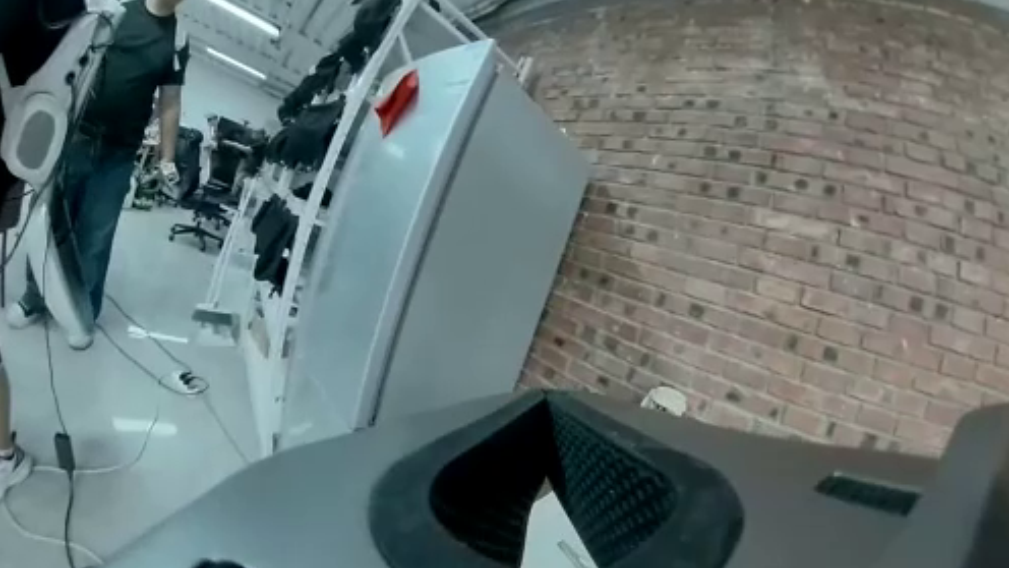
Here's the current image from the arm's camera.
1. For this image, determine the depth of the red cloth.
Approx. 62.1 cm
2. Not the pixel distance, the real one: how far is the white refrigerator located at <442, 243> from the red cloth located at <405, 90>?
Approx. 36.6 cm
